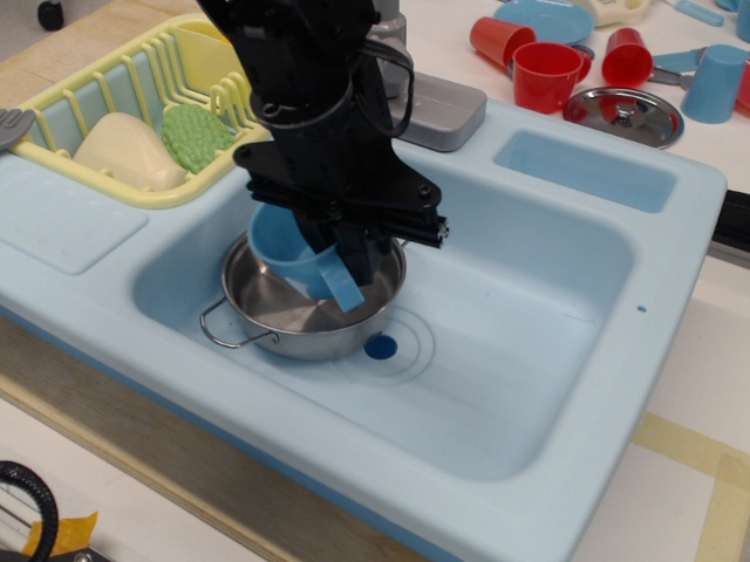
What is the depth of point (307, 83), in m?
0.25
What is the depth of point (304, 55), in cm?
24.4
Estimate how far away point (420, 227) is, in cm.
29.9
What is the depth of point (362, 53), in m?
0.28
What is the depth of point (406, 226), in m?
0.30
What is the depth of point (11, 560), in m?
0.26
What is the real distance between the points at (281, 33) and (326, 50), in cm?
1.7
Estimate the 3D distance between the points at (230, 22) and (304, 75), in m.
0.03
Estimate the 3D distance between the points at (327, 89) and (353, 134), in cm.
2.8
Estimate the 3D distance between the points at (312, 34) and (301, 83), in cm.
1.7
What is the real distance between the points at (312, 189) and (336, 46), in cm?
7.0
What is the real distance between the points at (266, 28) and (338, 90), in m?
0.04
